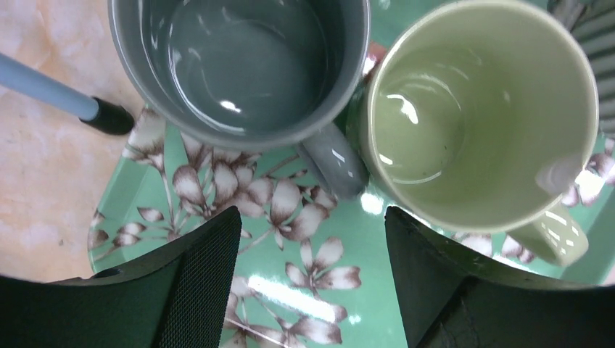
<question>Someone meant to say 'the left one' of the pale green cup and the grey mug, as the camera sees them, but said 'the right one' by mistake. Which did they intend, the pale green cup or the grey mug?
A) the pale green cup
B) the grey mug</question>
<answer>B</answer>
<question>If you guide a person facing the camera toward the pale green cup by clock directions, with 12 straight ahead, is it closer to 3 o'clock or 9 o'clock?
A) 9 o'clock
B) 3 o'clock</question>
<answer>A</answer>
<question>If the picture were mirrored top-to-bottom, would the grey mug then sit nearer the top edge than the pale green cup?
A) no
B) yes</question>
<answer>A</answer>
